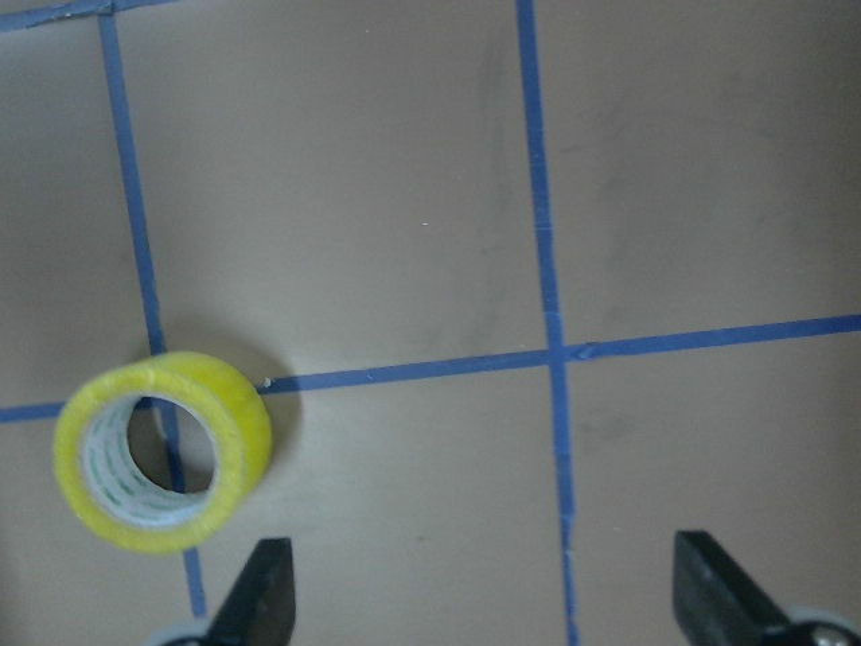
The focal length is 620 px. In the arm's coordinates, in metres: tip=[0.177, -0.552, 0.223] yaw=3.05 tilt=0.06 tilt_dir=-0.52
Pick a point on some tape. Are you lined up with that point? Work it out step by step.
Tape: at (124, 508)
Going straight down, the gripper lands at: (475, 393)
Gap right in the picture ≈ -0.207 m
Gap up in the picture ≈ -0.060 m
Picture right, in the arm's axes = (cos(yaw), sin(yaw)) = (cos(3.05), sin(3.05)) = (-0.996, 0.091)
Picture up, in the arm's axes = (-sin(yaw), cos(yaw)) = (-0.091, -0.996)
Move = gap right * picture right + gap up * picture up = -0.207 * (-0.996, 0.091) + (-0.060) * (-0.091, -0.996) = (0.212, 0.041) m
Target = tip + move = (0.177, -0.552) + (0.212, 0.041) = (0.389, -0.511) m
Distance to move = sqrt(0.212^2 + 0.041^2) = 0.216 m
Lined up (within 0.02 m)? 0.216 >= 0.02, so no
